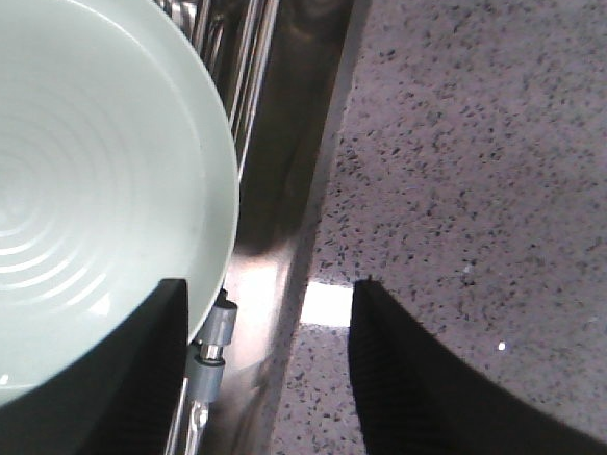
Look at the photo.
For the fingers to point straight at the plate @ (90, 174), how much horizontal and vertical travel is needed?
=> left: 2.8 inches, then up: 0.2 inches
